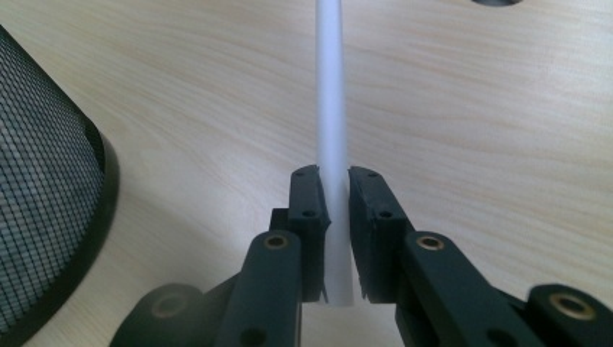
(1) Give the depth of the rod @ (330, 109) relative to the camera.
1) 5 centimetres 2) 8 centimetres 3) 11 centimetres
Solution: 3
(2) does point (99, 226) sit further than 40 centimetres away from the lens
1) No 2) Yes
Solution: 1
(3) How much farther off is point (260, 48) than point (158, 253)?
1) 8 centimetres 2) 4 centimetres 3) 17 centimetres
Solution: 1
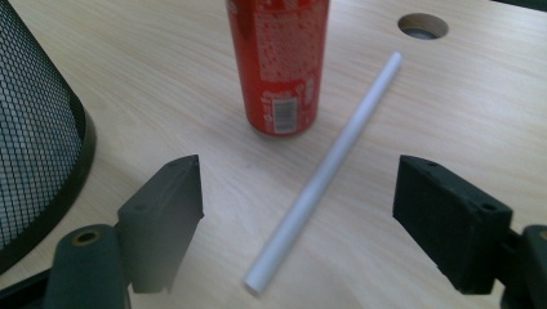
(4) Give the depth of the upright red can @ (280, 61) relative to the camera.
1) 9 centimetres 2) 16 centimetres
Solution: 2
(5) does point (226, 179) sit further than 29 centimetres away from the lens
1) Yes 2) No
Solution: 2
